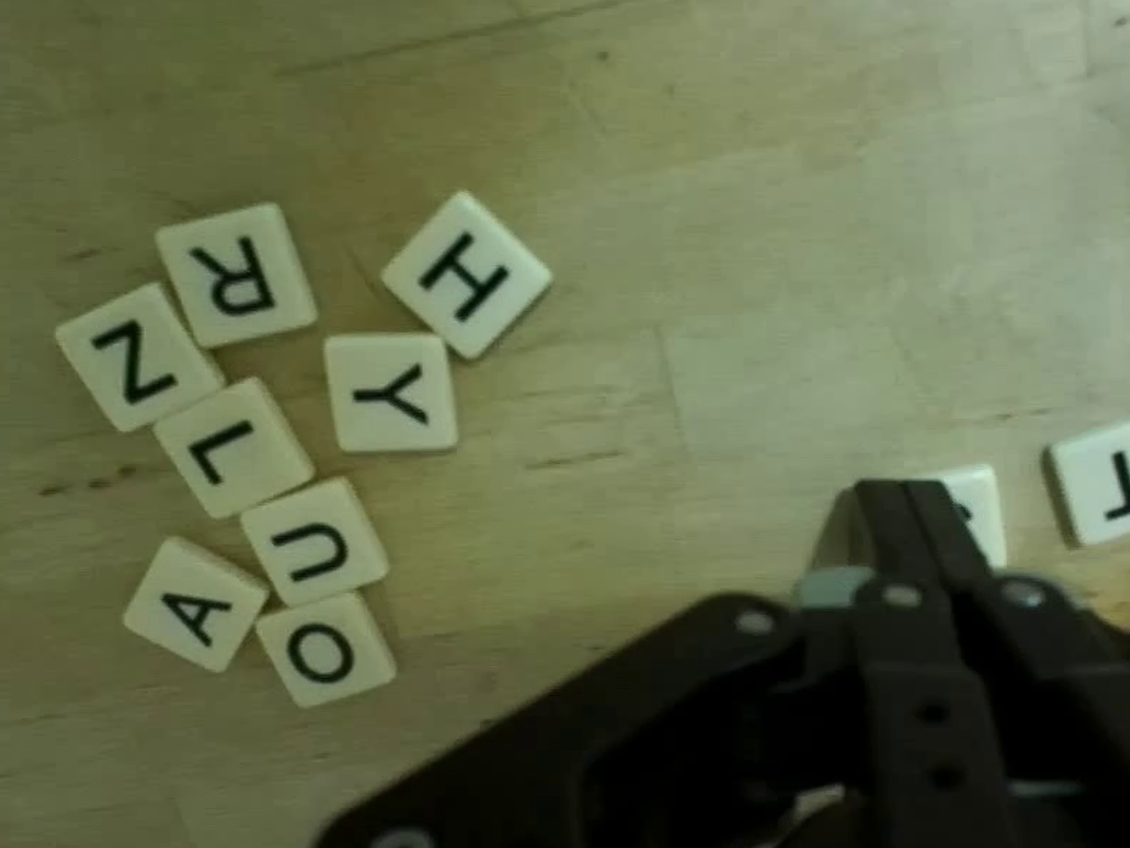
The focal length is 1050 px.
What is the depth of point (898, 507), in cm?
15.5
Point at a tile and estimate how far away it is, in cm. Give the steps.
Position in the image: (229, 252)
Edge pixels: (177, 291), (299, 260)
Apparent size = sqrt((299 - 177)^2 + (291 - 260)^2) = 126 px
True size ≈ 1.9 cm
Distance from the camera = focal length * true size / apparent size = 1050 * 1.9 / 126 = 15.8 cm
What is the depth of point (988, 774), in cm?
8.9
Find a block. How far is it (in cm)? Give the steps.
Position in the image: (146, 371)
Edge pixels: (104, 305), (175, 412)
Apparent size = sqrt((175 - 104)^2 + (412 - 305)^2) = 128 px
True size ≈ 1.9 cm
Distance from the camera = focal length * true size / apparent size = 1050 * 1.9 / 128 = 15.6 cm
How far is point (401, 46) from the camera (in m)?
0.150
